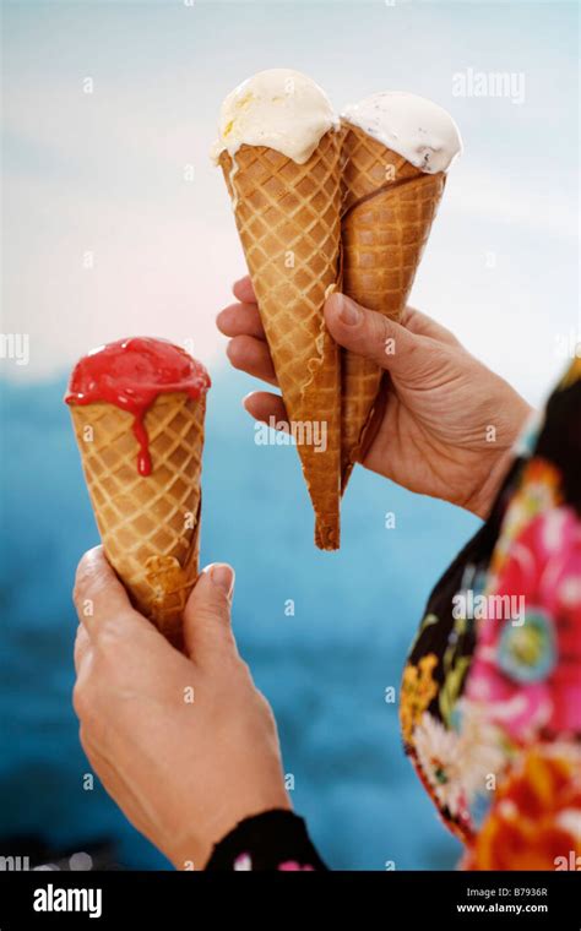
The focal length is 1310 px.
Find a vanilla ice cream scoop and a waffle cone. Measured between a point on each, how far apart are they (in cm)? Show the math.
Vanilla ice cream scoop: at (276, 115), depth ≈ 50.9 cm
Waffle cone: at (297, 297), depth ≈ 52.9 cm
Gap in the image plane ≈ 6.8 cm
Depth gap = 52.9 - 50.9 = 2.0 cm
Straight-line distance = √(gap in the image plane² + depth gap²) = √(6.8² + 2.0²) = 7.1 cm
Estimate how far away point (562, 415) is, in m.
0.328
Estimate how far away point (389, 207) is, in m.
0.538
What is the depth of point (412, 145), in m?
0.530
